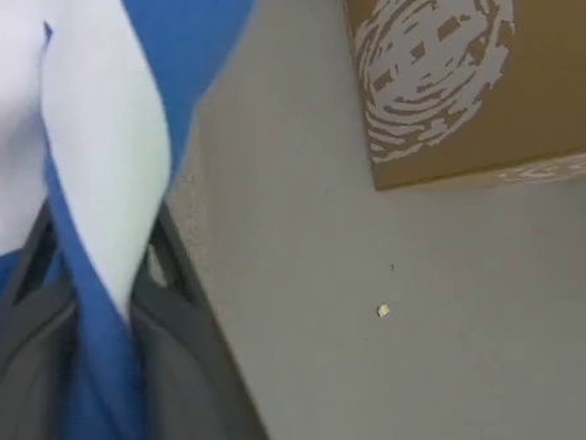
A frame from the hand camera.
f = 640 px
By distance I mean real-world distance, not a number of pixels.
Going straight from the spot at (334,150) to the spot at (9,355) covers 69.8cm.
The distance between the camera and the spot at (520,402) comes out to 85.6cm.
The spot at (527,353) sits deeper in the scene than the spot at (22,334), by 80.8cm.
Looking at the spot at (9,355) and the spot at (467,110), what sits nearer the lens is the spot at (9,355).
The range from the camera to the spot at (384,290) is 76.4cm.
